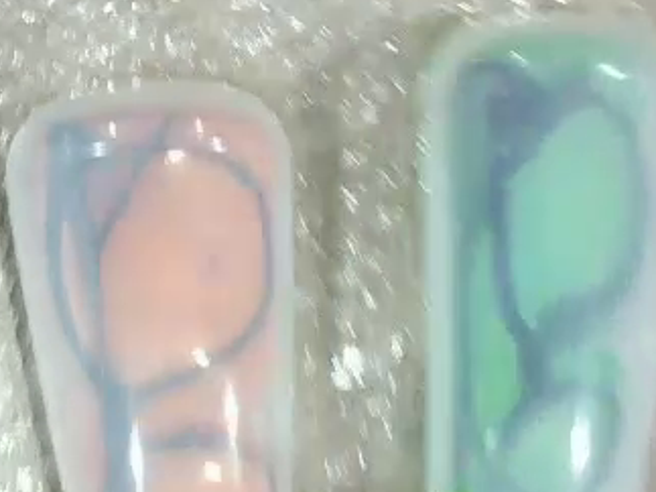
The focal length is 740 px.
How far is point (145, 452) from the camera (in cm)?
19.9
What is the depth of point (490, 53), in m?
0.139
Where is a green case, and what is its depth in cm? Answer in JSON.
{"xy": [555, 322], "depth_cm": 16.0}
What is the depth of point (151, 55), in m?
0.157
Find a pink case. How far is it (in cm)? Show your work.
Pixel: (171, 421)
Endpoints: (42, 377), (292, 366)
Size in pixels = √((292 - 42)² + (377 - 366)²) = 250 px
True size ≈ 6.6 cm
Distance = focal length × true size / size in pixels = 740 × 6.6 / 250 = 19.5 cm
